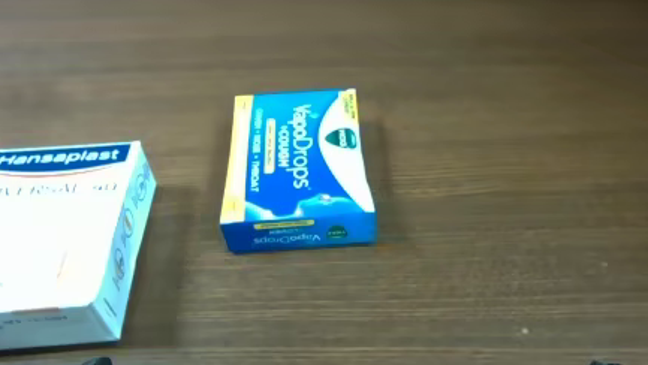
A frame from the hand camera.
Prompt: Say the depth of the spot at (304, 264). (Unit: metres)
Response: around 0.265 m

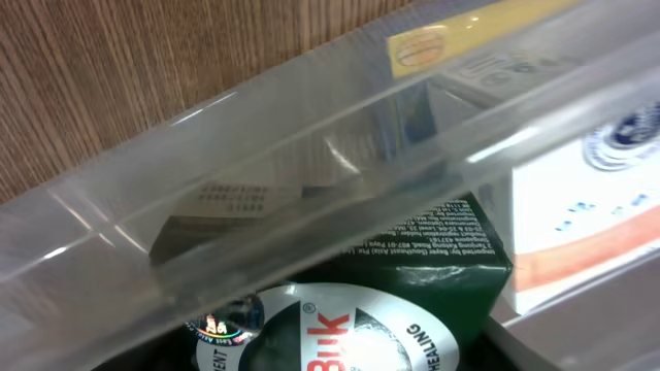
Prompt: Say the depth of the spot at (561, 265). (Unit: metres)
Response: around 0.098 m

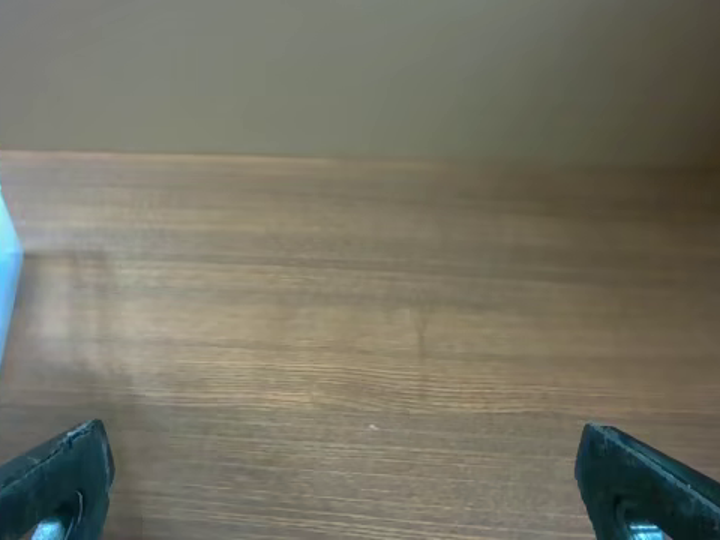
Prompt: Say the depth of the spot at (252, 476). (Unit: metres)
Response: around 0.266 m

